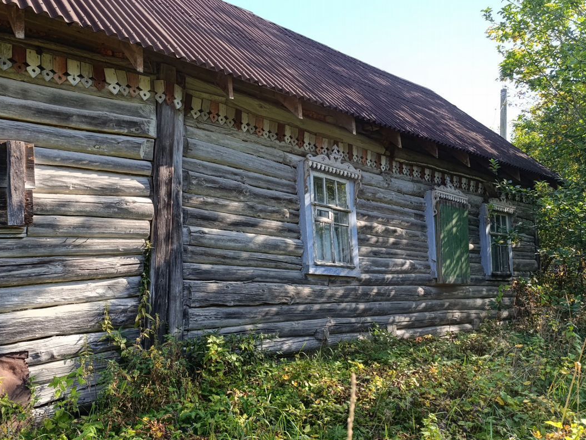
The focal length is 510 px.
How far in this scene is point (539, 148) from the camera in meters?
17.5

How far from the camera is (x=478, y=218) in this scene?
10897 millimetres

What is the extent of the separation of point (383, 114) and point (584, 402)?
4781 millimetres

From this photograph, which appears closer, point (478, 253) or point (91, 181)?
point (91, 181)

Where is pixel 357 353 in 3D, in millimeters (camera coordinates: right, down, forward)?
(876, 1810, 6948)

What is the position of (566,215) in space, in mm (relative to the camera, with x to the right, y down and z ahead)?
(4849, -82, 9211)

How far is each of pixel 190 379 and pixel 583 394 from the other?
3.81 meters

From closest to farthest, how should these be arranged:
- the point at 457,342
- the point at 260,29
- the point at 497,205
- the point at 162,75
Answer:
the point at 162,75, the point at 457,342, the point at 260,29, the point at 497,205

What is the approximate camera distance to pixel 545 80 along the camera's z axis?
11.3 meters

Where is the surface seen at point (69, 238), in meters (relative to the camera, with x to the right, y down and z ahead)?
(-2.07, 0.17, 4.62)

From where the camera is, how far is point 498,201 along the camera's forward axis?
37.4ft

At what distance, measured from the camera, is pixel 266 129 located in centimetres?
674

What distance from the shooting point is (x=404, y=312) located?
870cm

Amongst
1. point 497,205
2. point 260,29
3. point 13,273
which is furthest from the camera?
point 497,205

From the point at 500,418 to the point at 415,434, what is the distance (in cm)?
88

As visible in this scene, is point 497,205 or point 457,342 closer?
point 457,342

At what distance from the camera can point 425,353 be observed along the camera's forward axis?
6.67 meters

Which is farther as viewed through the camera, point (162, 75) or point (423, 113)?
point (423, 113)

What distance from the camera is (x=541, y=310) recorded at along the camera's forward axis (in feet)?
29.9

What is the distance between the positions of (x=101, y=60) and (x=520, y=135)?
20.1m

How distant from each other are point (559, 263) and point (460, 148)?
5.36 meters

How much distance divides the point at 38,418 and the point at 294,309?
3336 mm

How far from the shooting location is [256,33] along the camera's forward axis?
8770 millimetres
